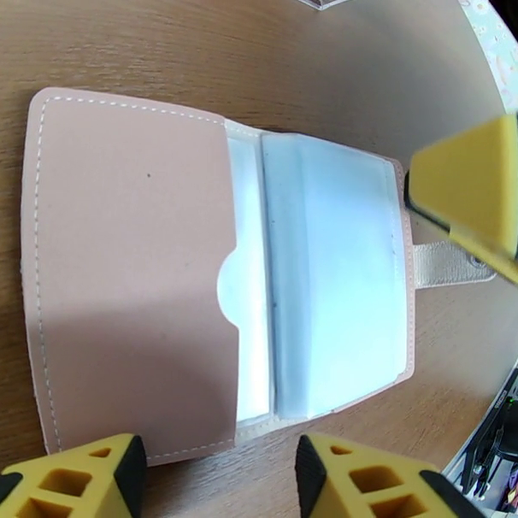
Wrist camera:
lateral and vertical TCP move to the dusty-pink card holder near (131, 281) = Left: 26mm; up: 40mm.
